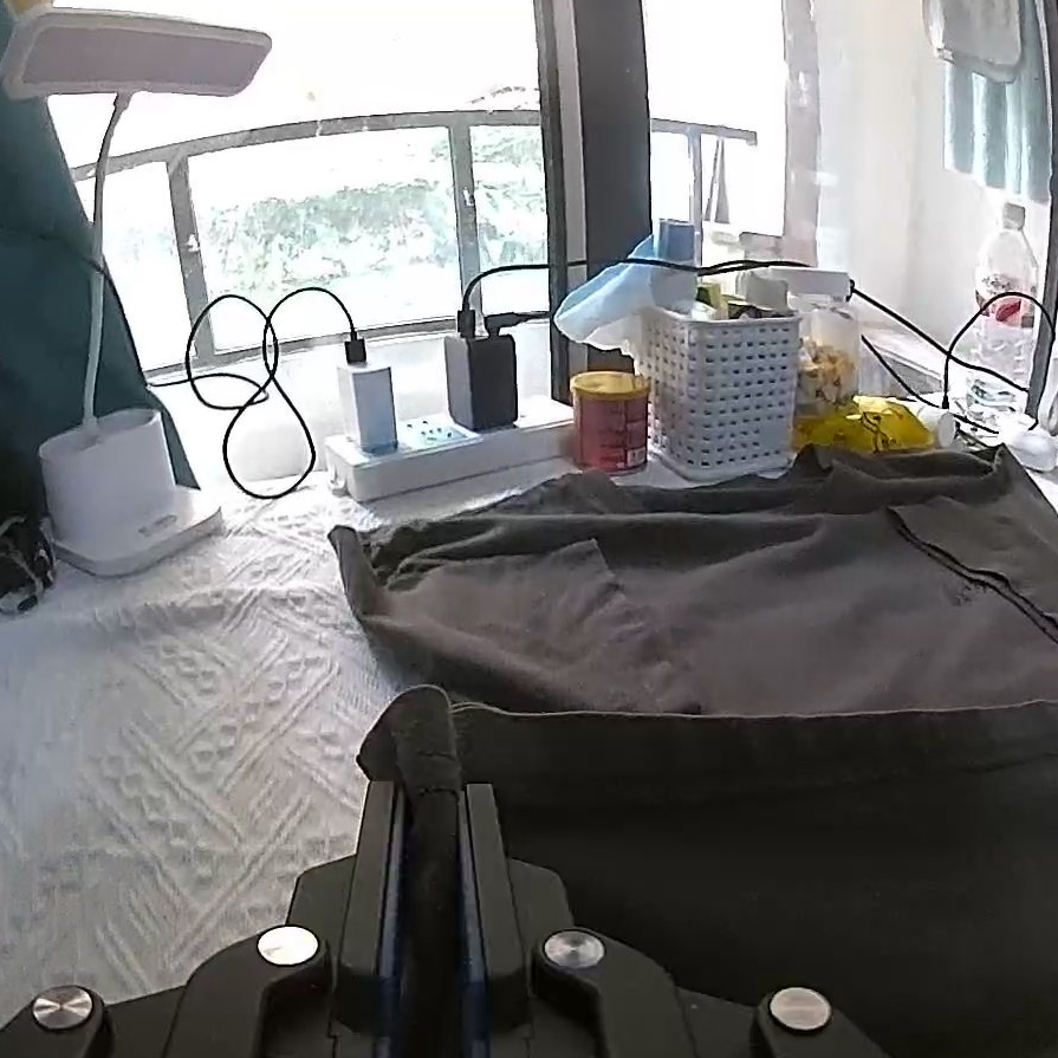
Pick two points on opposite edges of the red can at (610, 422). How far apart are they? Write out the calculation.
Physical span: about 5.1 cm
Opposite edges: (573, 422), (647, 422)
Span in pixels = 647 - 573 = 74 px
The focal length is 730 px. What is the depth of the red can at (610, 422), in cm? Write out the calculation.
Distance from the camera = focal length * physical span / span in pixels = 730 * 5.1 / 74 = 50.3 cm
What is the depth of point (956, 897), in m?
0.130
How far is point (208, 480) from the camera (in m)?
0.527
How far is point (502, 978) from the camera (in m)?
0.069
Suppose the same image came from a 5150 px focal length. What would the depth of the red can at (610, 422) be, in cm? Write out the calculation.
Distance from the camera = focal length * physical span / span in pixels = 5150 * 5.1 / 74 = 354.9 cm
